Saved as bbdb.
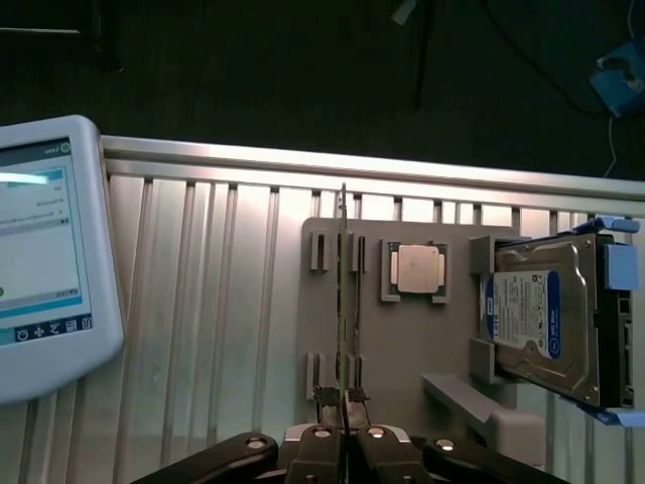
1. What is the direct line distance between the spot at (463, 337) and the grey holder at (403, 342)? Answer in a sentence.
distance from the spot at (463, 337) to the grey holder at (403, 342) is roughly 0.057 meters
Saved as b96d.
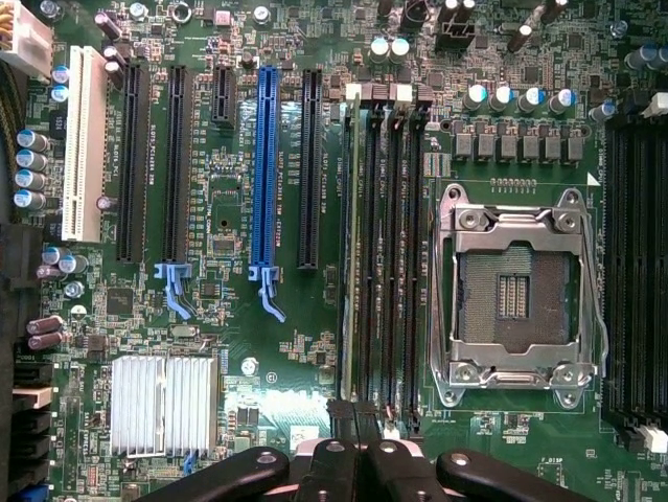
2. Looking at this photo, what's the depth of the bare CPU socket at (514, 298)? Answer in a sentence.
Relative to the camera, the bare CPU socket at (514, 298) sits at a depth of 0.191 meters.
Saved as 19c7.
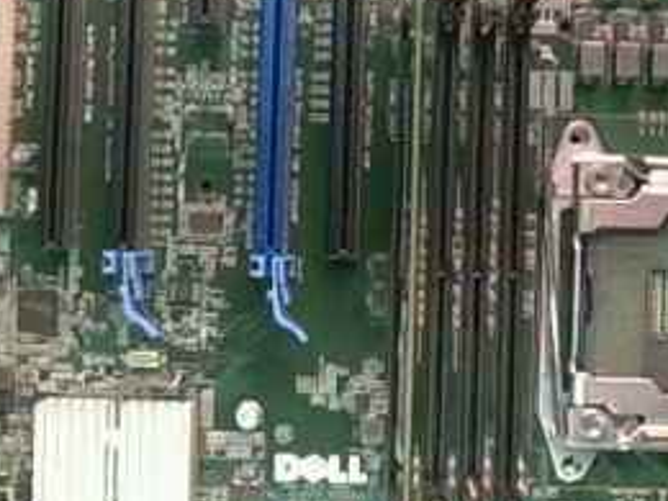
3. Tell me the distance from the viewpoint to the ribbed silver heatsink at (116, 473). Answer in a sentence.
Relative to the camera, the ribbed silver heatsink at (116, 473) sits at a depth of 0.287 meters.
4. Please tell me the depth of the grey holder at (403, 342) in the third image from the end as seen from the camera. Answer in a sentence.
Looking through the camera, the grey holder at (403, 342) in the third image from the end is about 0.363 meters away.
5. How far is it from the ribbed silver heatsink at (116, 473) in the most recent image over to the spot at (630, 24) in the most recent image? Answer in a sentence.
The estimated distance from the spot at (630, 24) in the most recent image to the ribbed silver heatsink at (116, 473) in the most recent image is 0.196 meters.
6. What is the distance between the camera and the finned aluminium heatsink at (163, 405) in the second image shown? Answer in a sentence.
Along the camera's viewing axis, the finned aluminium heatsink at (163, 405) in the second image shown is 0.181 meters out.
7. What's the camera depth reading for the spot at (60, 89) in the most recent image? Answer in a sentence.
Seen from the camera, the spot at (60, 89) in the most recent image lies at a depth of 0.287 meters.
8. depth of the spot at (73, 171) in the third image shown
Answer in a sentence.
The distance between the lens and the spot at (73, 171) in the third image shown is 0.294 meters.
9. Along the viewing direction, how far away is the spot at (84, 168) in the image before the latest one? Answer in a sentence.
The picture puts the spot at (84, 168) in the image before the latest one at a depth of 0.181 meters.
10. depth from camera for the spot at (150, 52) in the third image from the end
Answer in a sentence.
Relative to the camera, the spot at (150, 52) in the third image from the end sits at a depth of 1.238 meters.
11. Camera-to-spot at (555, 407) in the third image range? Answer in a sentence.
The z-distance from the camera to the spot at (555, 407) in the third image is 0.290 meters.
